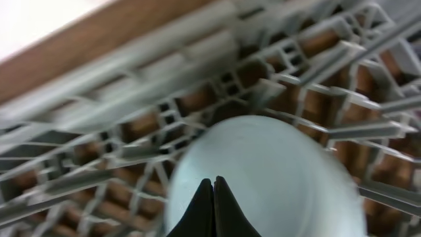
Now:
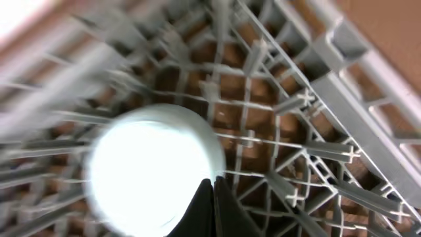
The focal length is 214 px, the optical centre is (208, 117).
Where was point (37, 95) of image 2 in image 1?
[139, 87]
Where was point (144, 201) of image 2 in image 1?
out of view
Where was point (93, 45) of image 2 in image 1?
[226, 38]
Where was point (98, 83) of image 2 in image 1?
[200, 83]
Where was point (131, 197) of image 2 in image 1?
out of view
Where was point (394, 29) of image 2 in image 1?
out of view
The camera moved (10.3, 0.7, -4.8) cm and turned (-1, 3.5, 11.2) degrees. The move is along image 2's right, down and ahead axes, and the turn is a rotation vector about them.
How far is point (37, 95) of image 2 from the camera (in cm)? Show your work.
Match in image 1: (139, 87)
Lens distortion: small
With the camera's turn undone = (139, 87) rotated by (1, -3.5, -11.2) degrees = (119, 98)
Parallax in x = 119 − 37 = 82 px
Pixels from centre = 119 − 208 = -89 px
Depth = (focal length × move right − pixels from centre × move ahead) / parallax = (214 × 10.3 − (-89) × (-4.8)) / 82 = (2204.2 − 427.2) / 82 = 1777 / 82 = 21.7 cm
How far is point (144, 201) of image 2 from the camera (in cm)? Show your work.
Match in image 1: out of view, so can't triangulate
Estimated depth ≈ 16.4 cm
